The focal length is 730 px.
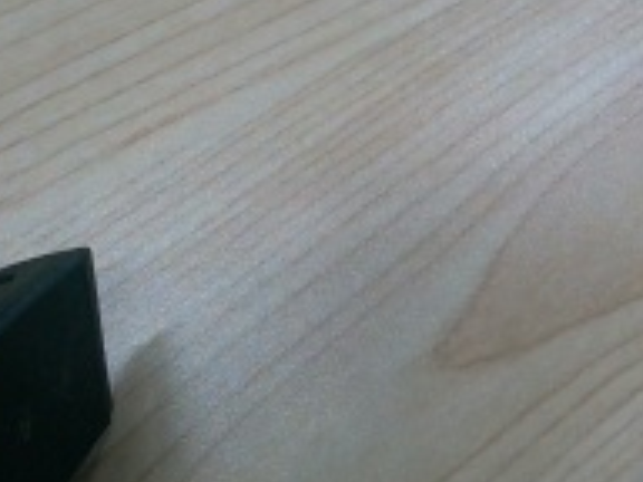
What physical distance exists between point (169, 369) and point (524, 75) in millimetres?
72

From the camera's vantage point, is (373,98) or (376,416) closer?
(376,416)

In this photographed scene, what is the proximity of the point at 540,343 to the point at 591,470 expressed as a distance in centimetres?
1.8

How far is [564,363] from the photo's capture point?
0.096 metres

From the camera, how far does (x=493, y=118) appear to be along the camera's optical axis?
114mm

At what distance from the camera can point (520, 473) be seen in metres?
0.090

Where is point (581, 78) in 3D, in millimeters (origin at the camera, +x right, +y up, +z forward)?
(43, 27, 116)

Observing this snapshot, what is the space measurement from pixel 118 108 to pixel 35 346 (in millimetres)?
55

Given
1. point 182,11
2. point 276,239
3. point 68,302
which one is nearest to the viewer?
point 68,302

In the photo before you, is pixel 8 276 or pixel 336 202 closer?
pixel 8 276

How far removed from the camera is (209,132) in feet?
0.380

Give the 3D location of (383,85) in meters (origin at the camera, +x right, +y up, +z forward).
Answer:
(0.010, 0.025, 0.118)

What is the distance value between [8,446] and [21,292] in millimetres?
15

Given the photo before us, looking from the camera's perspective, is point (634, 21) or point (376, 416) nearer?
point (376, 416)

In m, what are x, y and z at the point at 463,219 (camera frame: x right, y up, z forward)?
(0.021, 0.003, 0.106)

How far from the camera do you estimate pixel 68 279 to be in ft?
0.258

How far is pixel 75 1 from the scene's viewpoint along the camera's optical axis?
5.11 inches

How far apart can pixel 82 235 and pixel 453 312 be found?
5.5cm

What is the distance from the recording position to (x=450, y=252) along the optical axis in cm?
10.4

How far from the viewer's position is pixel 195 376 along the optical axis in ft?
0.323

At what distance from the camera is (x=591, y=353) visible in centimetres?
9.6

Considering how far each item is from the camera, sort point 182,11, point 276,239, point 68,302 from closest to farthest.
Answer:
point 68,302 < point 276,239 < point 182,11

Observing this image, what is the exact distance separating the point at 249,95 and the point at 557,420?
0.068 metres
